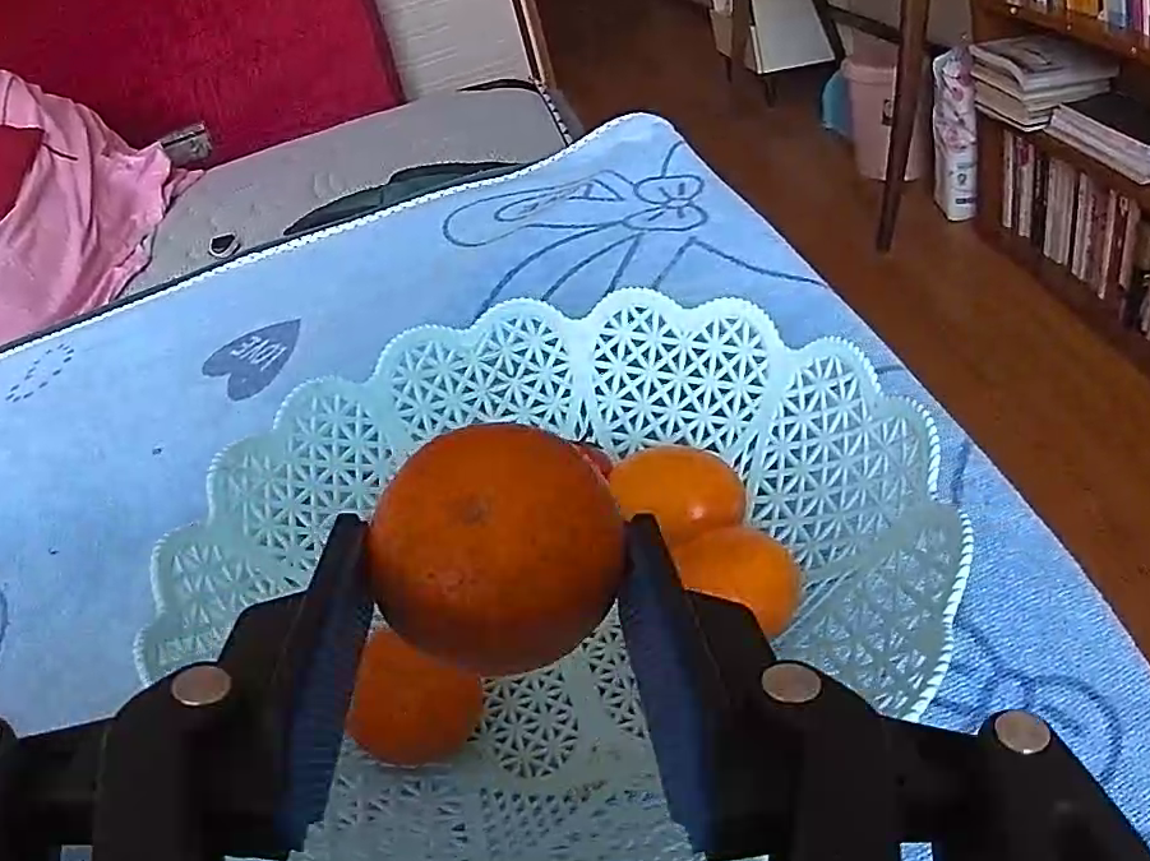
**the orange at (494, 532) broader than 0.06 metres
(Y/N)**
N

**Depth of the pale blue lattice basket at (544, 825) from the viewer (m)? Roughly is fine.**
Estimated at 0.16 metres.

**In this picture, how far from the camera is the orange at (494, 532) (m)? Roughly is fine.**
Maybe 0.10 metres.

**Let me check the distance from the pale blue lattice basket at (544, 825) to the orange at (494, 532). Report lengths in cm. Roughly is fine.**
My estimate is 11 centimetres.

